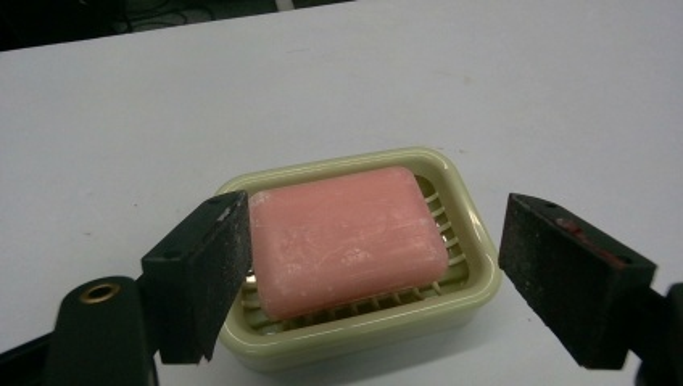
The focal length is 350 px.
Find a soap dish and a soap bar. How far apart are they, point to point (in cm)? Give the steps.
Soap dish: pixel (450, 306), depth ≈ 14.0 cm
Soap bar: pixel (347, 237), depth ≈ 13.9 cm
Difference across the image ≈ 5.0 cm
Depth difference = 14.0 − 13.9 = 0.1 cm
Straight-line distance = √(difference across the image² + depth difference²) = √(5.0² + 0.1²) = 5.0 cm
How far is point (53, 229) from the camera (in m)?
0.18
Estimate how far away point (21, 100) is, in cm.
23.3
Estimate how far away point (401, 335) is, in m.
0.15
